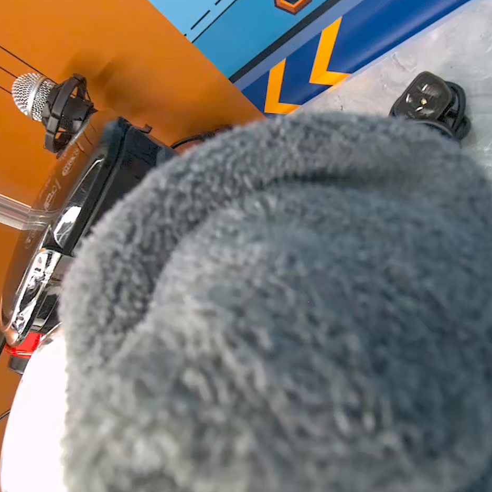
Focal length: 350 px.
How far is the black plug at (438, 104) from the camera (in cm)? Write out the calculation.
True size: about 6.0 cm
Opposite edges: (403, 92), (466, 115)
Size in pixels = sqrt((466 - 403)^2 + (115 - 92)^2) = 67 px
Distance from the camera = focal length * true size / size in pixels = 350 * 6.0 / 67 = 31.3 cm
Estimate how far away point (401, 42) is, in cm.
41.7
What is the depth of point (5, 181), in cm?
72.3
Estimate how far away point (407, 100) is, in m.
0.331
